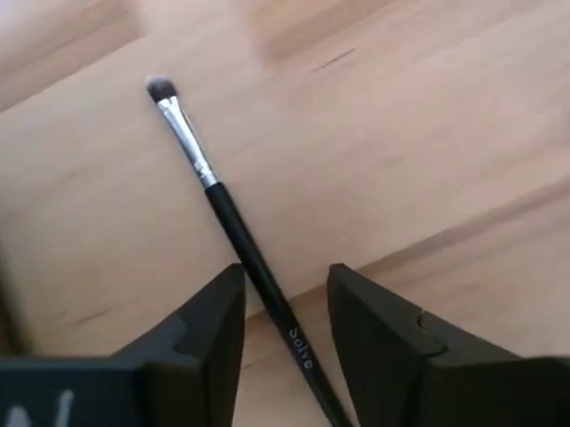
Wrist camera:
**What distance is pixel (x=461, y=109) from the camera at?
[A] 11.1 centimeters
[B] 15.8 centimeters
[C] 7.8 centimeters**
A

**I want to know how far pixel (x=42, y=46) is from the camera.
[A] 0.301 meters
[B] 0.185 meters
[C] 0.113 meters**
C

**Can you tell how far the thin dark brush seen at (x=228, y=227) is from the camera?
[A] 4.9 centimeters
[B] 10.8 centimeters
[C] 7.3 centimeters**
B

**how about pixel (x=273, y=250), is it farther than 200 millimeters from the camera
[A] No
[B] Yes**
A

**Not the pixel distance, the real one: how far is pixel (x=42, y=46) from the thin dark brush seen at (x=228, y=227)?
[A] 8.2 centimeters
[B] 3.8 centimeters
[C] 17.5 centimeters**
A

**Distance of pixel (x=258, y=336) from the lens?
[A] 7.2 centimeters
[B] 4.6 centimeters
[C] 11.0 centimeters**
C

